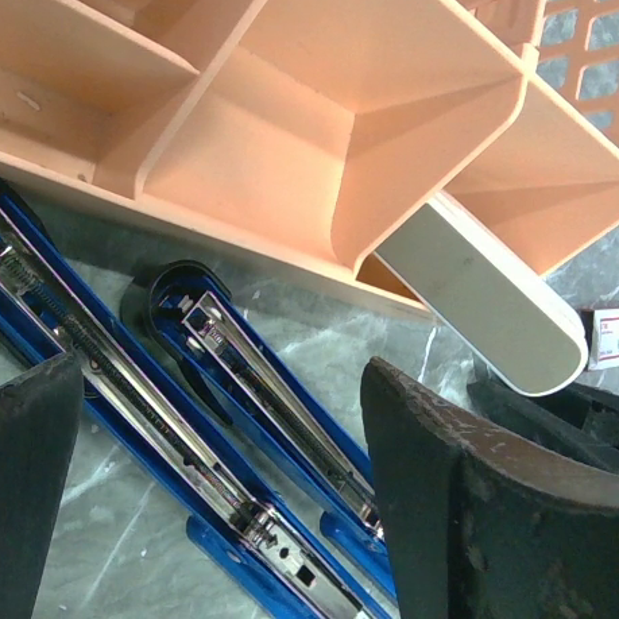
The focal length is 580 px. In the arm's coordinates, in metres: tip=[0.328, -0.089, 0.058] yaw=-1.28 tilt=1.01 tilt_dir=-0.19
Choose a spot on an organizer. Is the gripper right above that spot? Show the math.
Organizer: pixel (242, 109)
Going straight down, the gripper lands at: (154, 352)
Gap right in the image ≈ 0.022 m
Gap up in the image ≈ 0.074 m
Image right, in the arm's axes = (cos(yaw), sin(yaw)) = (cos(-1.28), sin(-1.28)) = (0.287, -0.958)
Image up, in the arm's axes = (-sin(yaw), cos(yaw)) = (0.958, 0.287)
Move = gap right × image right + gap up × image up = 0.022 × (0.287, -0.958) + 0.074 × (0.958, 0.287) = (0.077, 0.000) m
New position = tip + move = (0.328, -0.089) + (0.077, 0.000) = (0.405, -0.089) m
Length of the move = √(0.077² + 0.000²) = 0.077 m
Lined up (within 0.02 m)? 0.077 ≥ 0.02, so no
